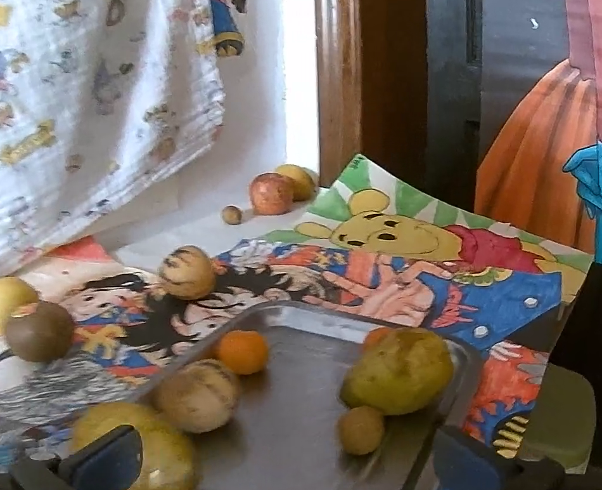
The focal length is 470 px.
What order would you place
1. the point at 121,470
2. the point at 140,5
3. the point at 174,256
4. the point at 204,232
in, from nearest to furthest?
the point at 121,470, the point at 174,256, the point at 140,5, the point at 204,232

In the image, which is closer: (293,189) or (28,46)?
(28,46)

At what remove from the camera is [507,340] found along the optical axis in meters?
0.34

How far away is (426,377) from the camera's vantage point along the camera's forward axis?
0.27m

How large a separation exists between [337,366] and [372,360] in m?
0.07

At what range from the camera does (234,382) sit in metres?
0.28

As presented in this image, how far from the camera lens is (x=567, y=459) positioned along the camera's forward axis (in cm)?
55.4

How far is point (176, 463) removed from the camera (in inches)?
8.34

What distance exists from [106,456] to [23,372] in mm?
301

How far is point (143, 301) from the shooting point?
0.45 meters

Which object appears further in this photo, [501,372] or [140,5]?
[140,5]

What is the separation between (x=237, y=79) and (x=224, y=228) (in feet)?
0.75

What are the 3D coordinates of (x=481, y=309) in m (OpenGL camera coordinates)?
(0.150, -0.050, -0.371)

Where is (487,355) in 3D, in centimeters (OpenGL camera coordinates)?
(14.1, -7.9, -33.0)

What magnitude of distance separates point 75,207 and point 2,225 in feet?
0.31

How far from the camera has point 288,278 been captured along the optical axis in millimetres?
487

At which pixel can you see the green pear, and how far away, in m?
[400, 371], 0.265 m

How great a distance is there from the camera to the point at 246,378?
0.33 metres
